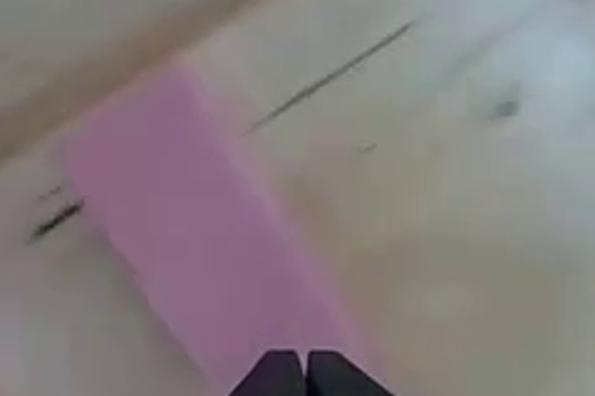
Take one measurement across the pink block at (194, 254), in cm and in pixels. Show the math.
Real span ≈ 2.6 cm
Opposite edges: (141, 290), (276, 201)
Span in the image = √((276 - 141)² + (290 - 201)²) = 162 px
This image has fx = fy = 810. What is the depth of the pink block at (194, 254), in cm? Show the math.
Distance = focal length × real span / span in the image = 810 × 2.6 / 162 = 13.0 cm
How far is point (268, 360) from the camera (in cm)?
10.1
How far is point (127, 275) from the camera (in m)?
0.132
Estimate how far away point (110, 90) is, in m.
0.126
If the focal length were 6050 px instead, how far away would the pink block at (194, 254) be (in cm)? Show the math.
Distance = focal length × real span / span in the image = 6050 × 2.6 / 162 = 97.1 cm
